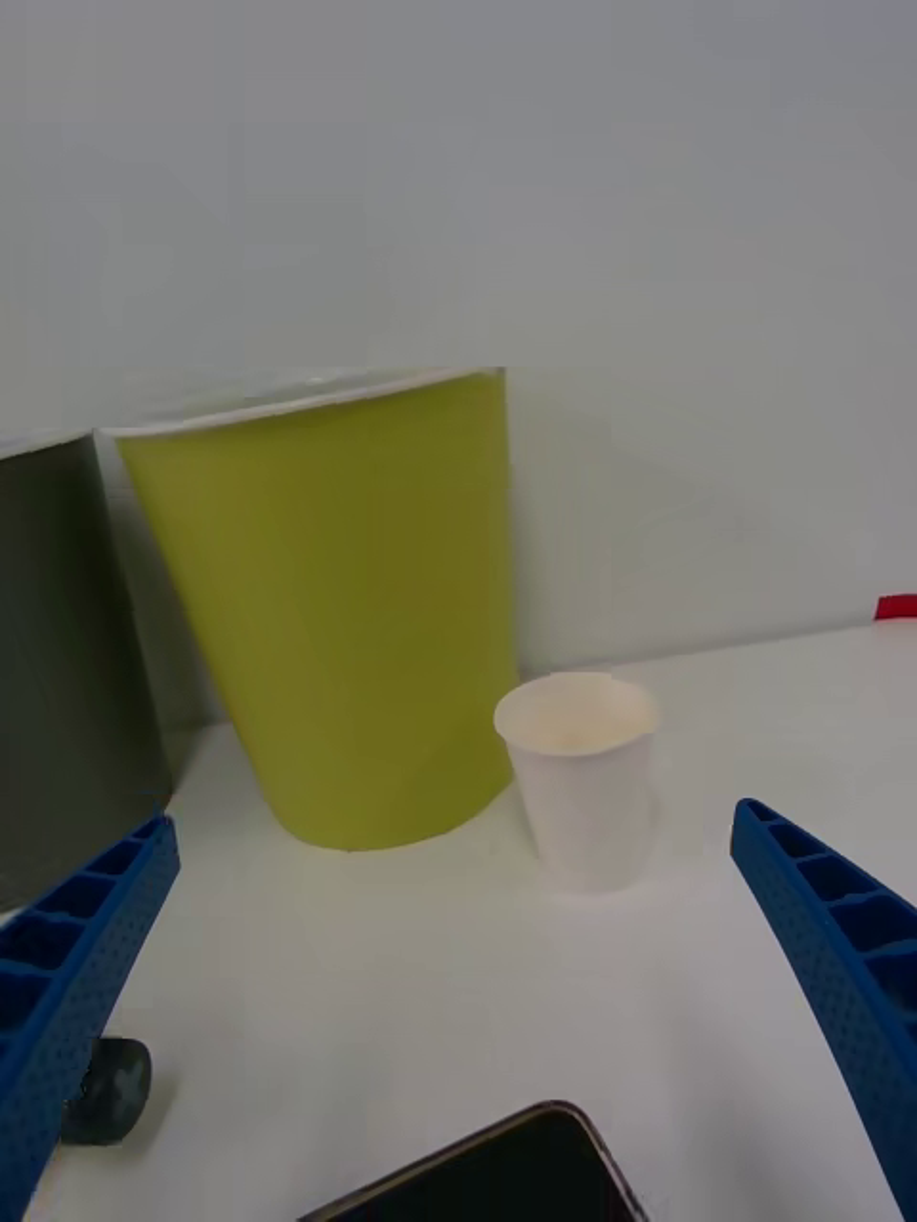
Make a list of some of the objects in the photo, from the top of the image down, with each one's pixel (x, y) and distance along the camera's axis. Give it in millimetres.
1. yellow-green paper cup: [337, 554]; 324 mm
2. small white paper cup: [579, 743]; 351 mm
3. black plastic object: [83, 760]; 398 mm
4. black plastic object: [115, 1089]; 240 mm
5. black smartphone: [541, 1161]; 197 mm

